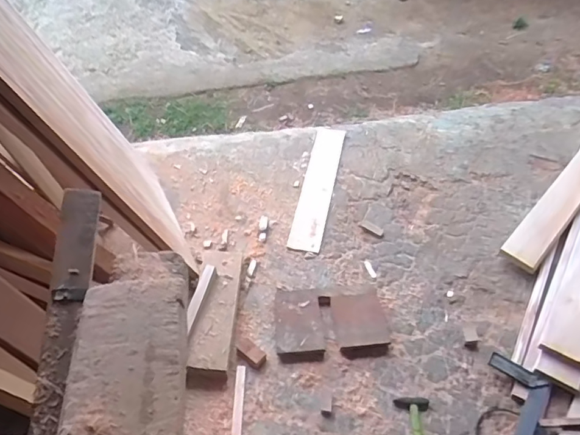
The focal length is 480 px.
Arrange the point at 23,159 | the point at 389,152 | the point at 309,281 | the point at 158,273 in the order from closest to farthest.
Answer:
the point at 158,273 → the point at 23,159 → the point at 309,281 → the point at 389,152

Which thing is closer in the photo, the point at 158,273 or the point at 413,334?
the point at 158,273

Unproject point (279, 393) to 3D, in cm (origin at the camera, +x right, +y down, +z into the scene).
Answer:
(-2.8, 46.5, 127.3)

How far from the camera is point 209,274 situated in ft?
4.70

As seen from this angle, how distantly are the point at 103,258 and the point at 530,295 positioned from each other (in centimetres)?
127.0

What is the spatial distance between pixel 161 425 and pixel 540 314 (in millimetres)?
1187

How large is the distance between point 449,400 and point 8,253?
3.688ft

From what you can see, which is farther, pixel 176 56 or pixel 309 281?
pixel 176 56

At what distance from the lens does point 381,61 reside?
247.4cm

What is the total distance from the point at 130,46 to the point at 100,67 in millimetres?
206

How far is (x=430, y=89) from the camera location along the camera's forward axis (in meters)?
2.32

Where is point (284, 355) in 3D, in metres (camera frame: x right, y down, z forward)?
(-0.016, 0.379, 1.326)

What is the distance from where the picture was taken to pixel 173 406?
57.4 cm

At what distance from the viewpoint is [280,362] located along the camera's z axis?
1.32m

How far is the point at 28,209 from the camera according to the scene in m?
1.15

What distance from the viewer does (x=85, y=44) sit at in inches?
100.94

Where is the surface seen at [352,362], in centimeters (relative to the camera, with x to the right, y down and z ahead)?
(17.2, 40.0, 132.7)

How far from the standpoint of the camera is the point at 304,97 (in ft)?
7.40

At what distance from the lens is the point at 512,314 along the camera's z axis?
1.43 meters

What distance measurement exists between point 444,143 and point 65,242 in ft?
5.00

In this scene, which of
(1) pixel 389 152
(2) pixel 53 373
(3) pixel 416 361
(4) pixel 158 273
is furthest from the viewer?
(1) pixel 389 152

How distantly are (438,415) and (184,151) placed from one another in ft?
4.18

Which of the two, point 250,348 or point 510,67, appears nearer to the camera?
point 250,348
